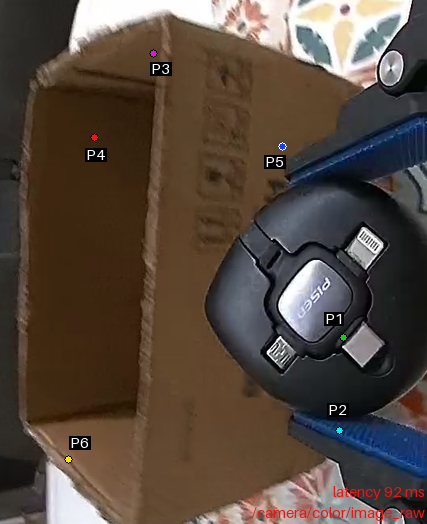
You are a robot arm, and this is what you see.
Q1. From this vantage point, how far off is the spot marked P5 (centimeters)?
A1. ~21.9 cm.

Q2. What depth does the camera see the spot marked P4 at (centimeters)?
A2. ~30.8 cm.

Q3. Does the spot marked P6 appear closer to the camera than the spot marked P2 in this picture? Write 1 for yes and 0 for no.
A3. 0

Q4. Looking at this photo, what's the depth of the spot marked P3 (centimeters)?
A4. ~22.3 cm.

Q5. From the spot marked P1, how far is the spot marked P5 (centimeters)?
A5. ~13.8 cm.

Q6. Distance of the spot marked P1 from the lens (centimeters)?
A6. ~9.8 cm.

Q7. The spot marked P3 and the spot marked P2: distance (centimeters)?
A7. ~19.3 cm.

